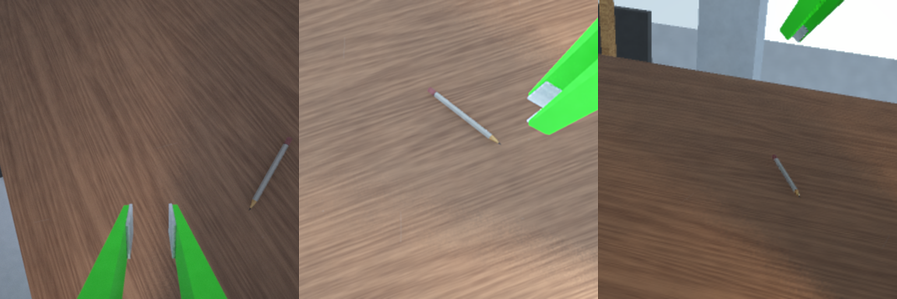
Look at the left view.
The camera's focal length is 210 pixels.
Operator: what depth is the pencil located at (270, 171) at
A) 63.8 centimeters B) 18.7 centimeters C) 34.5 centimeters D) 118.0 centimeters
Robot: C)
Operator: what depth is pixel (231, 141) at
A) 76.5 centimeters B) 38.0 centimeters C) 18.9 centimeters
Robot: B)
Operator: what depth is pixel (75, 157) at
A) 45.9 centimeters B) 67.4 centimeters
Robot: A)
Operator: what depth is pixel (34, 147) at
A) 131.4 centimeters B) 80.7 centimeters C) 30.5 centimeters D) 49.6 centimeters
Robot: D)
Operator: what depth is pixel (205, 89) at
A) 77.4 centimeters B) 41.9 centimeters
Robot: B)
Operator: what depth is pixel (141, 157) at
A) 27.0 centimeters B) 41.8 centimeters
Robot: B)
